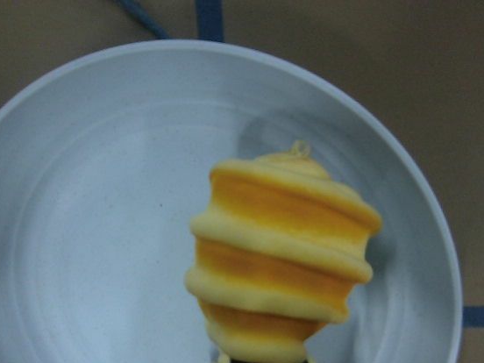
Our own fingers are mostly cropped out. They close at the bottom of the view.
Prompt: Up or down in the image to point at the white bowl at [79, 188]?
Response: up

Prompt: Lateral offset direction of the white bowl at [79, 188] relative to the TCP: left or right?
Response: left

Prompt: In the approach direction, what's the distance between the fingertips and the white bowl at [79, 188]?
Response: 18 millimetres

